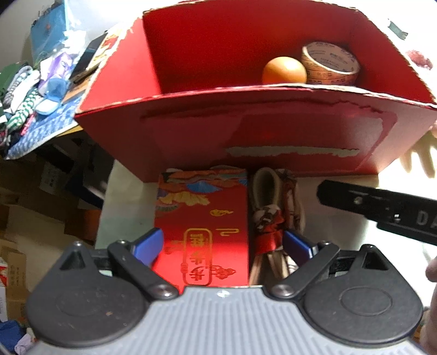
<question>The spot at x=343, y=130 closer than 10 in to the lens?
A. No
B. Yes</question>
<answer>B</answer>
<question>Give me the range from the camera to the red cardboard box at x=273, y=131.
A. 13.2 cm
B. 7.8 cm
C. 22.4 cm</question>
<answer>A</answer>
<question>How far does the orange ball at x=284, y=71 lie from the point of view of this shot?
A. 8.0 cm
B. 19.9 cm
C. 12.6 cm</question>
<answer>B</answer>
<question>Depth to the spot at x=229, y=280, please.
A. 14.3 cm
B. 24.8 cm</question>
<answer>A</answer>
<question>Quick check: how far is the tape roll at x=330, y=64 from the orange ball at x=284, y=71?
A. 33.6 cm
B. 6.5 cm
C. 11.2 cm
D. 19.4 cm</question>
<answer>C</answer>
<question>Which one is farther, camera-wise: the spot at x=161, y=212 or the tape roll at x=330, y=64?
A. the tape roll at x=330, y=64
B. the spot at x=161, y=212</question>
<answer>A</answer>
